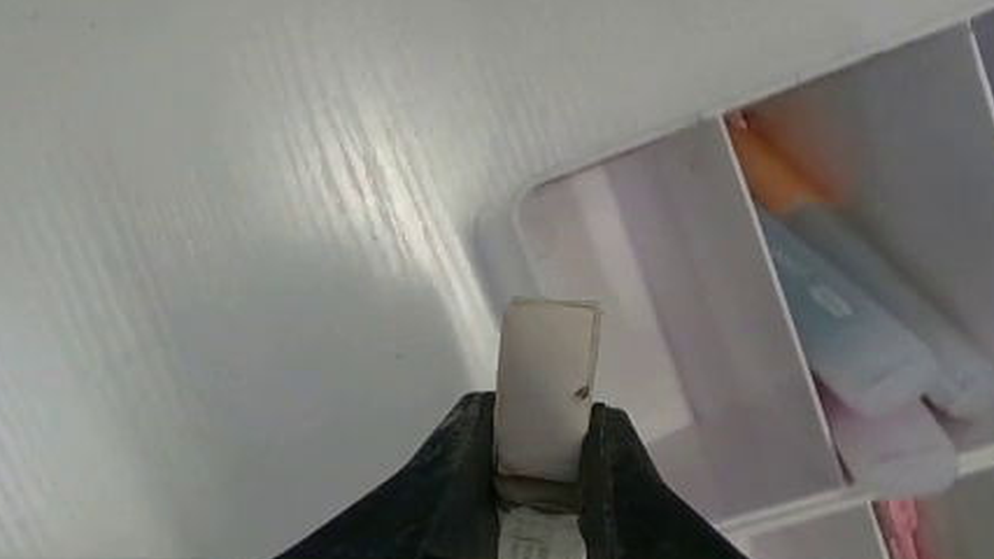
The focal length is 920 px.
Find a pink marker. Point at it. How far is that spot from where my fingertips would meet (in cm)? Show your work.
Where the fingertips would meet: pixel (544, 425), depth ≈ 14.9 cm
Pink marker: pixel (890, 448), depth ≈ 20.1 cm
Ahead = object depth - fingertip depth = 20.1 - 14.9 = 5.2 cm
Right of the fingertips ≈ 7.4 cm
Down from the fingertips ≈ 1.1 cm
Distance = √(ahead² + right² + down²) = √(5.2² + 7.4² + 1.1²) = 9.1 cm
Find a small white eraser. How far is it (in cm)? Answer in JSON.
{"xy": [548, 366], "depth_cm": 13.2}
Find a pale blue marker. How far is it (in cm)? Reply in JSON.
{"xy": [843, 308], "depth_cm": 21.2}
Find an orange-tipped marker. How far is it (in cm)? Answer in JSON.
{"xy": [769, 164], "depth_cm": 26.7}
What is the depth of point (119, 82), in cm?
25.3
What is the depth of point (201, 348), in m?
0.261
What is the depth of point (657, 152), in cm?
23.5
